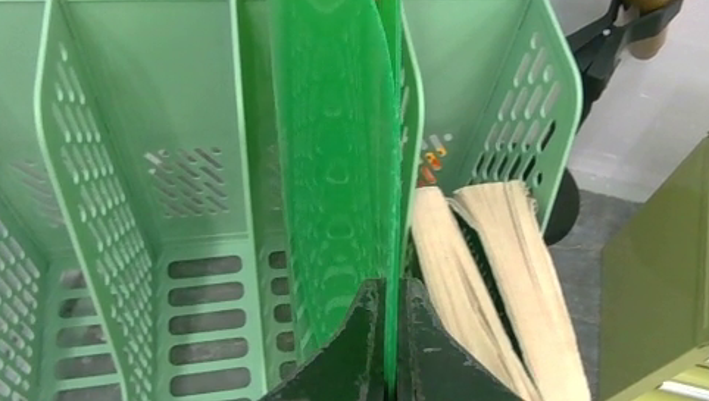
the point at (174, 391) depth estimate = 0.472 m
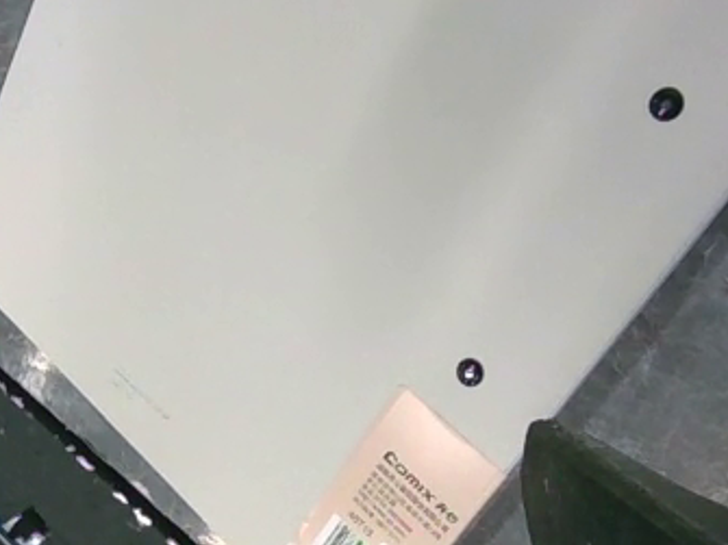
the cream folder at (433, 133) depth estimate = 0.270 m
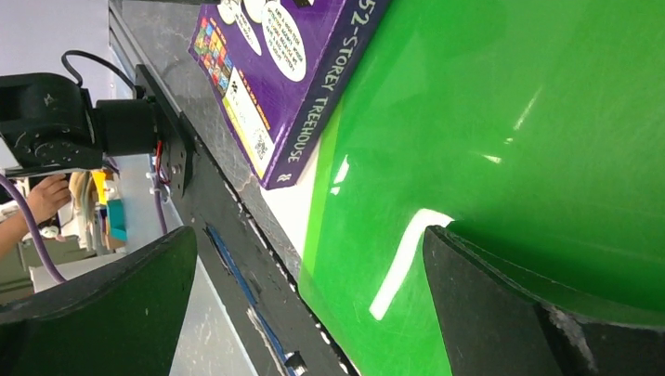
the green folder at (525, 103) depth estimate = 0.118 m
